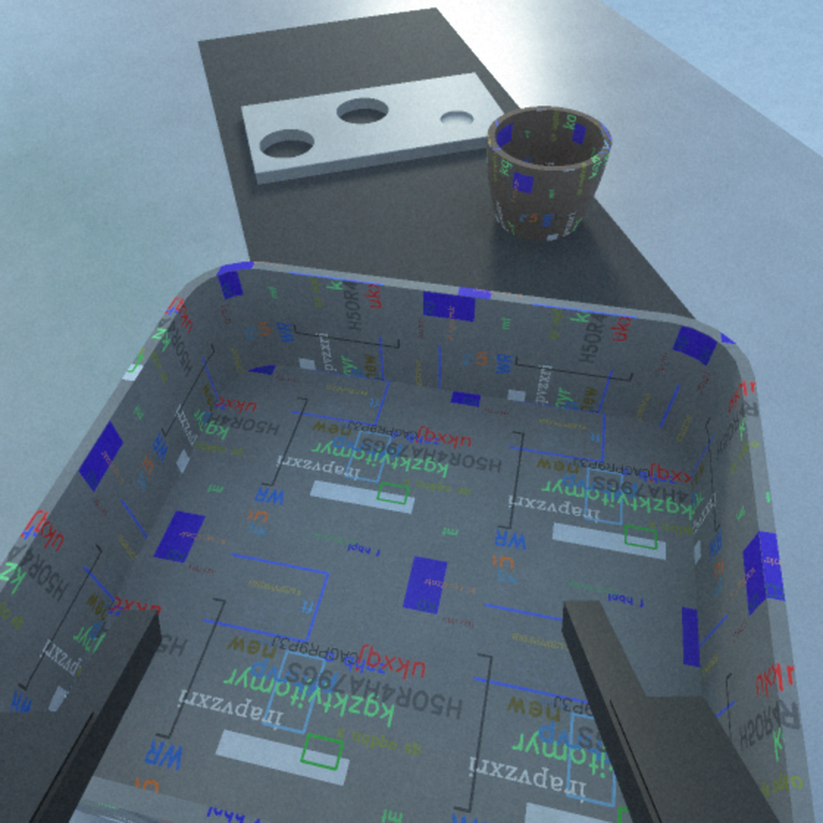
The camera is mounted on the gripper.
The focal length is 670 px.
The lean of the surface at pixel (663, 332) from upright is 0°.
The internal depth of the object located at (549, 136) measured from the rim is 1.9 in.
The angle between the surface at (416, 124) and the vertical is 90°.
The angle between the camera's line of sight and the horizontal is 51°.
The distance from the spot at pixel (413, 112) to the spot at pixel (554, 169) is 7.5 in.
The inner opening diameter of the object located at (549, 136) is 2.7 in.
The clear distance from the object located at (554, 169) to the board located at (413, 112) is 2.4 in.
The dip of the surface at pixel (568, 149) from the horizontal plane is 82°.
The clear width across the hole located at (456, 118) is 1.0 in.
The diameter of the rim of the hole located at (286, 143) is 1.7 in.
